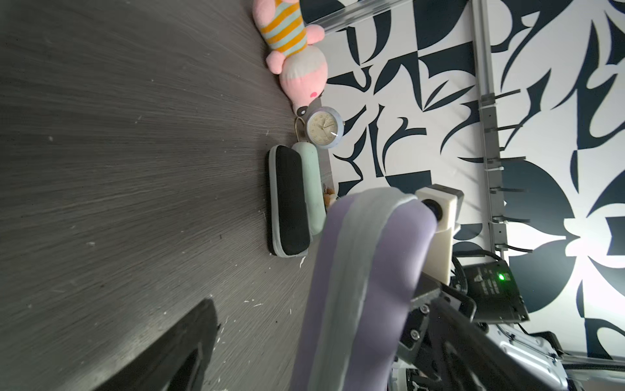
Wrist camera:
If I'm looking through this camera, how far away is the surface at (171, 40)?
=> roughly 233 mm
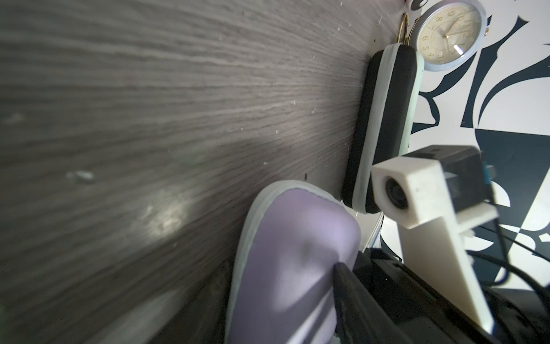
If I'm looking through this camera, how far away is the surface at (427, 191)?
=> roughly 98 mm
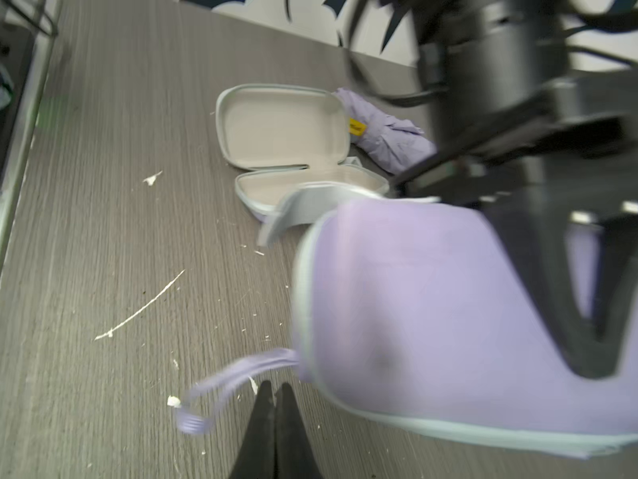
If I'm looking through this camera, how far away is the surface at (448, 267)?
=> roughly 105 mm
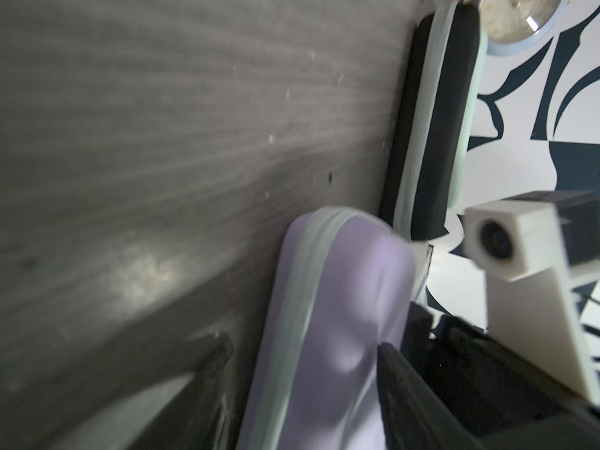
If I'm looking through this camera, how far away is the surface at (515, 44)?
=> roughly 270 mm
